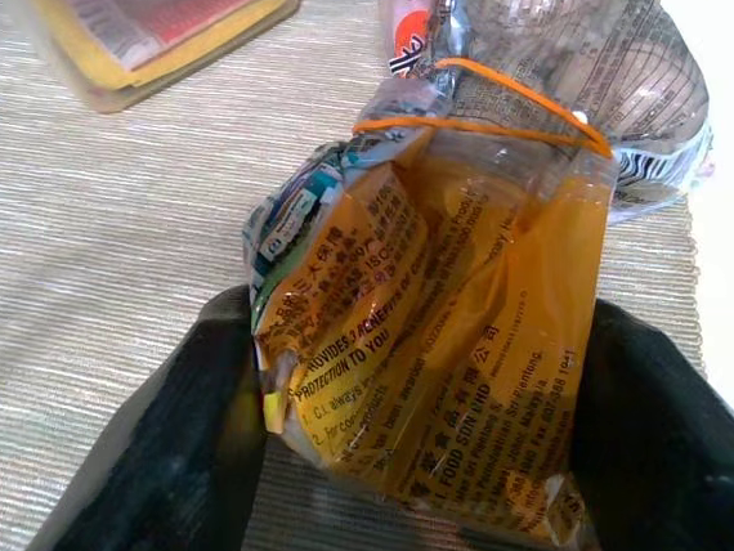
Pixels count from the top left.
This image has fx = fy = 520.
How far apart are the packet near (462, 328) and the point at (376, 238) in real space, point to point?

Just about 1.9 centimetres.

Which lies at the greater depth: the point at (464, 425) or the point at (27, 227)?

The point at (27, 227) lies farther out.

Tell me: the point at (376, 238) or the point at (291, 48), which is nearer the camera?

The point at (376, 238) is closest.

